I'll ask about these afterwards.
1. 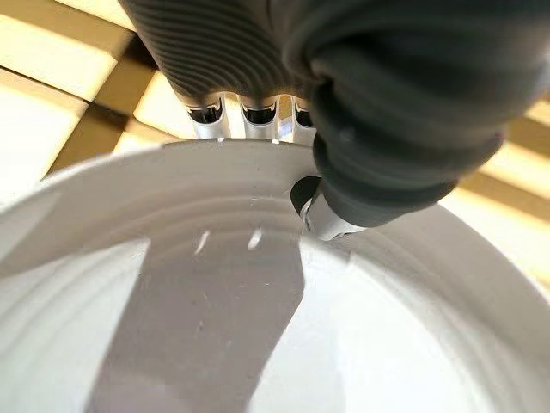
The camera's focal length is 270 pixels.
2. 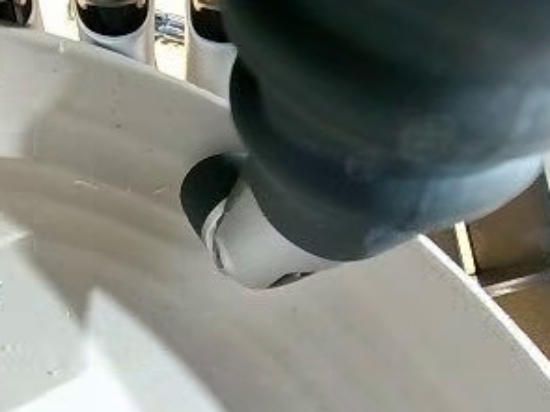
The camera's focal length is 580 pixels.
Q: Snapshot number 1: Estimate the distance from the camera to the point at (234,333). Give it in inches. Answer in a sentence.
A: The point at (234,333) is at a depth of 5.2 inches.
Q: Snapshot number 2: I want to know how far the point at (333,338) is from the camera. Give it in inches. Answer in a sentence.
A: Judging by eye, the point at (333,338) is 4.7 inches from the camera.
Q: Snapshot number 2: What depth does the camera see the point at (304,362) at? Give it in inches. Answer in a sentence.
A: Measured from the camera, the point at (304,362) is 4.8 inches away.
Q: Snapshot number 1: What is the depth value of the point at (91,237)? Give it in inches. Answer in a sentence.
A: In camera coordinates, the point at (91,237) has a depth of 4.8 inches.
